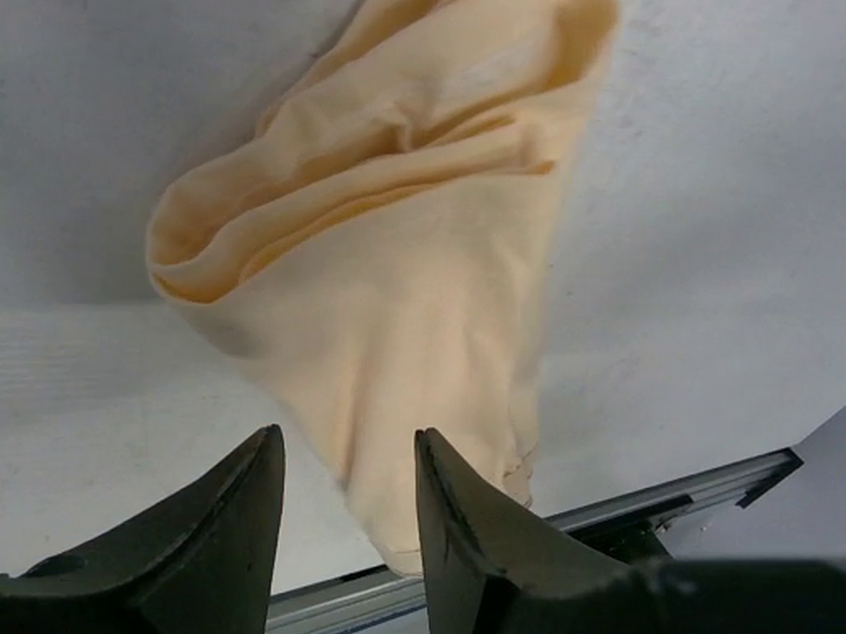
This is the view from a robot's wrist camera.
* **fingertip-to-cloth @ x=360, y=253 distance (millimeters):** 43
